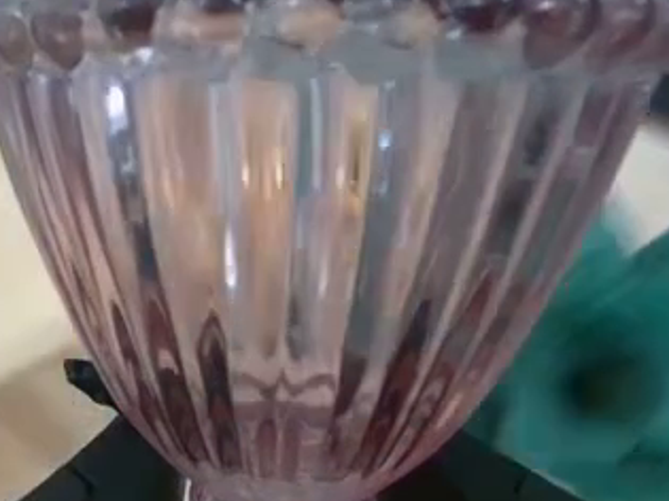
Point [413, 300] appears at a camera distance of 0.072m.
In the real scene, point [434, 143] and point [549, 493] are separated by 0.037m, point to point.
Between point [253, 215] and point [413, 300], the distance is 0.019m.
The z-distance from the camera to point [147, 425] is 0.076m.
